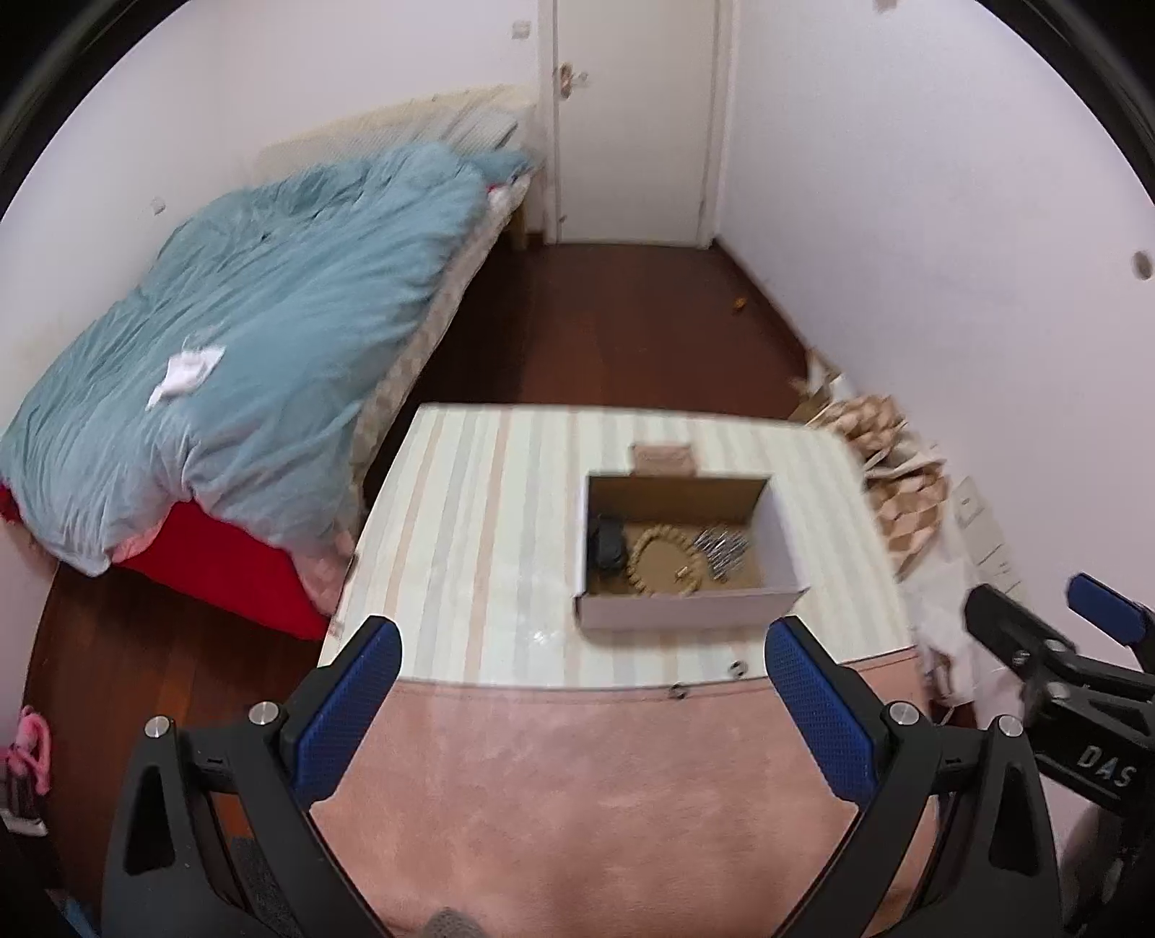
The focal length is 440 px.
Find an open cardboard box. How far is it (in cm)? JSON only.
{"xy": [782, 548], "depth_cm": 35.1}
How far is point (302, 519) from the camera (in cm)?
40.5
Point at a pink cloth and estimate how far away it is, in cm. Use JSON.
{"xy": [614, 807], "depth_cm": 26.7}
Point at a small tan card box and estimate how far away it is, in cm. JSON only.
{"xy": [663, 458], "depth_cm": 49.7}
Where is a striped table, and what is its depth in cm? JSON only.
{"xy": [491, 520], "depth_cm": 44.1}
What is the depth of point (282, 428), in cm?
38.1
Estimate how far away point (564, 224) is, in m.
2.131
